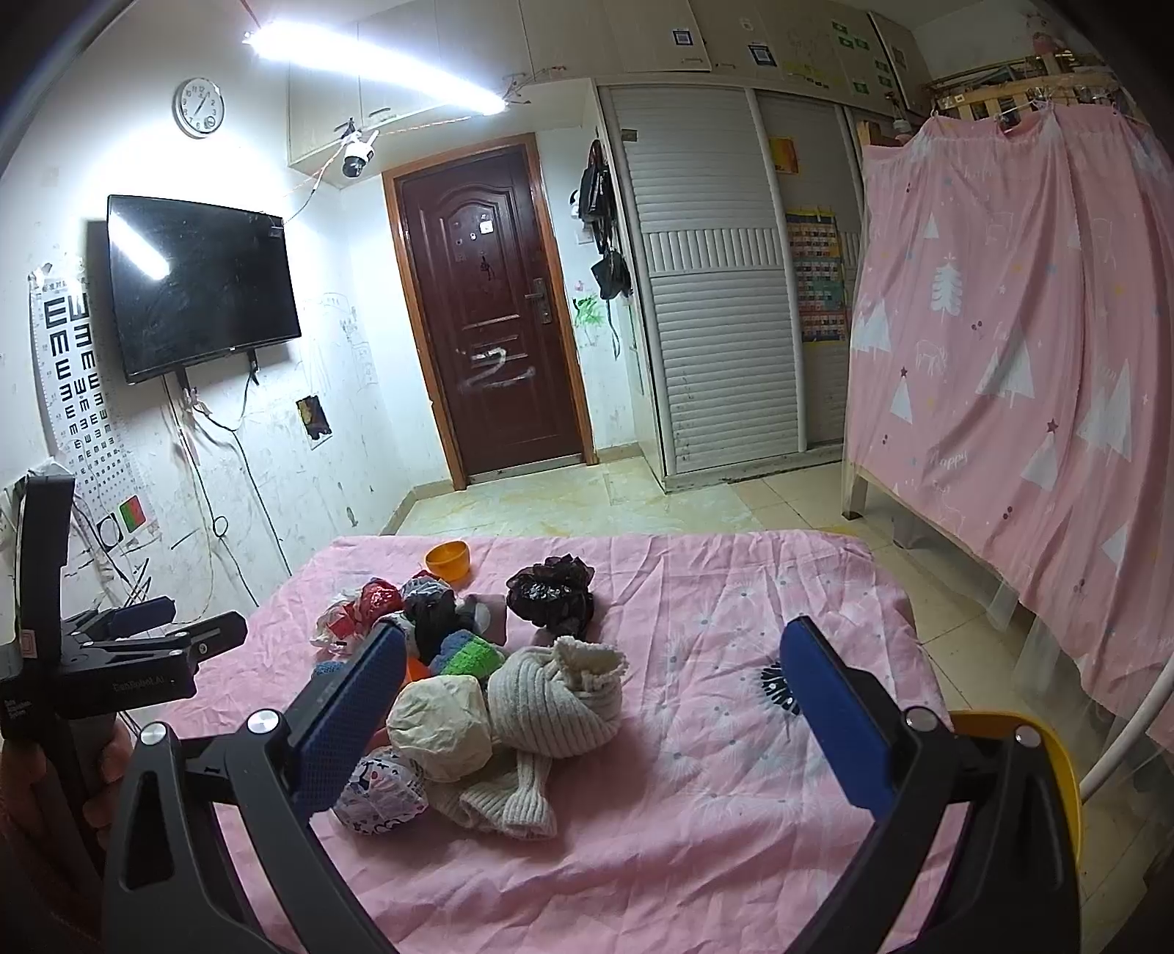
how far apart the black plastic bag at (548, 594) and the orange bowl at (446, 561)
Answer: Somewhere around 12.8 centimeters.
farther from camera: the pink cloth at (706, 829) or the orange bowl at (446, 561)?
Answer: The orange bowl lies farther out.
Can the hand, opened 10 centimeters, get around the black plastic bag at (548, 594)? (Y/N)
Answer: Y
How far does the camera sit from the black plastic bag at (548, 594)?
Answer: Somewhere near 29.0 centimeters.
